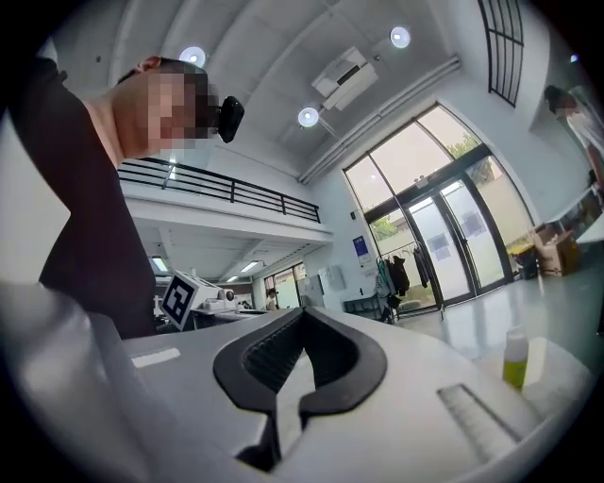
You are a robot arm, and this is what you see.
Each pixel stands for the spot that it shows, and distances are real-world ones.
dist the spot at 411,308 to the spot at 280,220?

Estimated: 332 cm.

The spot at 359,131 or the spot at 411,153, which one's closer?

The spot at 411,153, it seems.

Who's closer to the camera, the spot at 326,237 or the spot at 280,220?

The spot at 280,220 is closer.

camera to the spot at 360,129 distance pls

Roughly 307 cm.

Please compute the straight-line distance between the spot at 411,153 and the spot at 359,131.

About 143 cm apart.

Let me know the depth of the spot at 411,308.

The camera is 241 cm from the spot at 411,308.

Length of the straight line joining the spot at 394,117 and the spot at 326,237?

Close to 367 cm.

